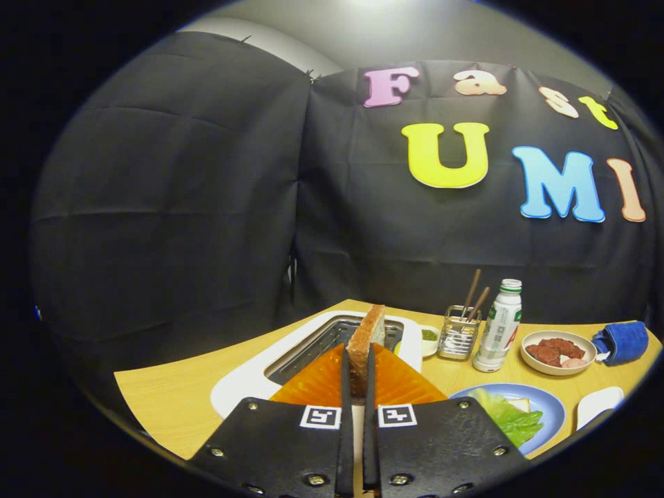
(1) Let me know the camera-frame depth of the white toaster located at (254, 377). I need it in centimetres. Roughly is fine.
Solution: 13 centimetres
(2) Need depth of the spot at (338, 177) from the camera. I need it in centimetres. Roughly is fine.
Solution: 86 centimetres
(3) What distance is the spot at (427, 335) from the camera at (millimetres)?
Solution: 461 millimetres
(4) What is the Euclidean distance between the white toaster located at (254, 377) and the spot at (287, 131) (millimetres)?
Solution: 1054 millimetres
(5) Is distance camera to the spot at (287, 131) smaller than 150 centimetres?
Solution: yes
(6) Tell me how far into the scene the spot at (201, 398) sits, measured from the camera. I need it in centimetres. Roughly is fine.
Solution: 23 centimetres
